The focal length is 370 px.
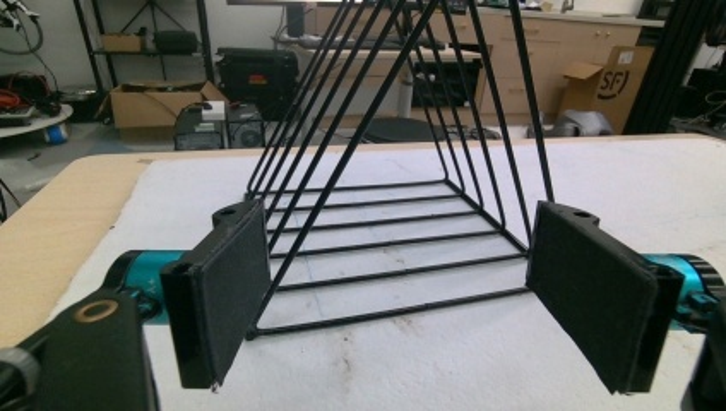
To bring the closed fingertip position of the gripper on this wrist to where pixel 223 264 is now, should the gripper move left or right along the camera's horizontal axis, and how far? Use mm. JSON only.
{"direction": "left", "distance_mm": 38}

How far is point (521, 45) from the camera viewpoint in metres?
0.157

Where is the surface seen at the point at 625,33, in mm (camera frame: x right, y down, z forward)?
(2101, -1376, 2949)

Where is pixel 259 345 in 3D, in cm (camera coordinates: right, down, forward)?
(-5.1, 6.9, 18.3)

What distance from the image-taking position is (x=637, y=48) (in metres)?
2.558

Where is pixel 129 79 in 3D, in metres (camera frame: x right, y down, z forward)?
(-1.776, -0.954, 2.798)

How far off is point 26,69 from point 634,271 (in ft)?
11.398

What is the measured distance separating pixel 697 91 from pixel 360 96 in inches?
120.66

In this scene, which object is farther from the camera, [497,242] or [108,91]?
[108,91]

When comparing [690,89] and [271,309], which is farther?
[690,89]

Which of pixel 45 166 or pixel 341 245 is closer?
pixel 341 245

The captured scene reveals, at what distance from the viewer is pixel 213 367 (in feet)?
0.232

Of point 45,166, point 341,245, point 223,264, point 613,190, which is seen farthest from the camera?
point 45,166

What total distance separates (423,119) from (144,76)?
216.1 cm

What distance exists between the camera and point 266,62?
261.5cm

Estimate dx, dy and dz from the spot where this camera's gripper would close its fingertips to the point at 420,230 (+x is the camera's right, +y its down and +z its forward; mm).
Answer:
(34, 12, 174)

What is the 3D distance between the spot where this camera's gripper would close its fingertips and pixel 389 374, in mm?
92

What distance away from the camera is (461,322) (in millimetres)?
204

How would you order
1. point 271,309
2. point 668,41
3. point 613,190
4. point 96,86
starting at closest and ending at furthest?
1. point 271,309
2. point 613,190
3. point 668,41
4. point 96,86

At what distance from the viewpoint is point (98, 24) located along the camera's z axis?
260.7 cm

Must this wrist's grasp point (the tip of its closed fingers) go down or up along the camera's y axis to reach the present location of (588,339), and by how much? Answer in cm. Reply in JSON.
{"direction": "down", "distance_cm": 2.2}

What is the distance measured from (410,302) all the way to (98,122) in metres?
3.076

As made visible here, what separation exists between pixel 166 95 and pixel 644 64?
10.428ft

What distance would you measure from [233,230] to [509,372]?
156 mm

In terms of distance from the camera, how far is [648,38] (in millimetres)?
3012

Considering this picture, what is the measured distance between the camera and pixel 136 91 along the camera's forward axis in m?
2.256

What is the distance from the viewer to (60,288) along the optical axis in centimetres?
22.6
